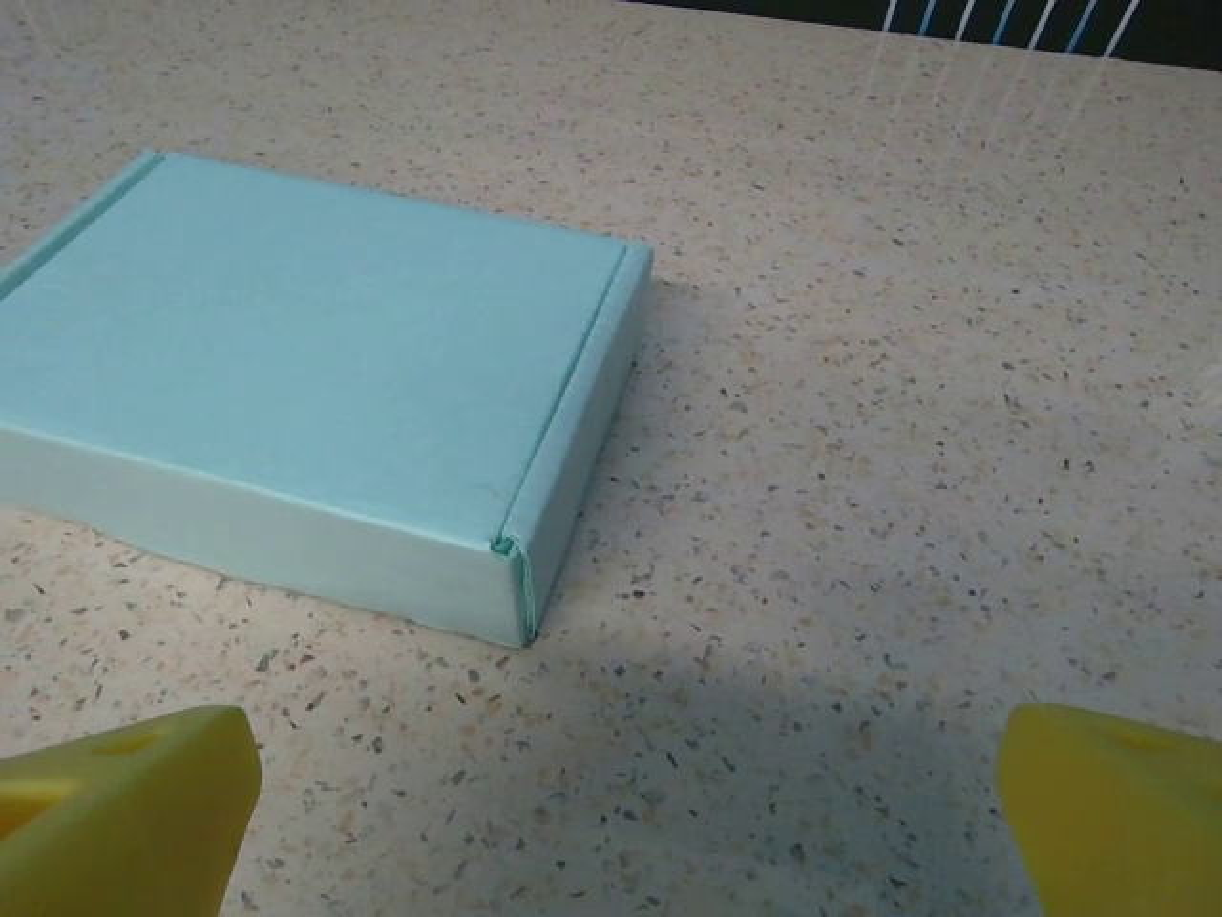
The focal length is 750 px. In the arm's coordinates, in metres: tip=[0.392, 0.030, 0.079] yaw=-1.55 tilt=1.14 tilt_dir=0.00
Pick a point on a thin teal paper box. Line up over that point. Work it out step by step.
Thin teal paper box: pixel (325, 390)
Where the gripper would land: (605, 864)
Error right in the image: about -0.064 m
Error up in the image: about 0.085 m
Image right, in the arm's axes = (cos(yaw), sin(yaw)) = (cos(-1.55), sin(-1.55)) = (0.021, -1.000)
Image up, in the arm's axes = (-sin(yaw), cos(yaw)) = (1.000, 0.021)
Move = error right * image right + error up * image up = -0.064 * (0.021, -1.000) + 0.085 * (1.000, 0.021) = (0.084, 0.066) m
Goal = tip + move = (0.392, 0.030) + (0.084, 0.066) = (0.476, 0.096) m
Length of the move = sqrt(0.084^2 + 0.066^2) = 0.107 m
Lined up before the move (within 0.02 m)? 0.107 >= 0.02, so no
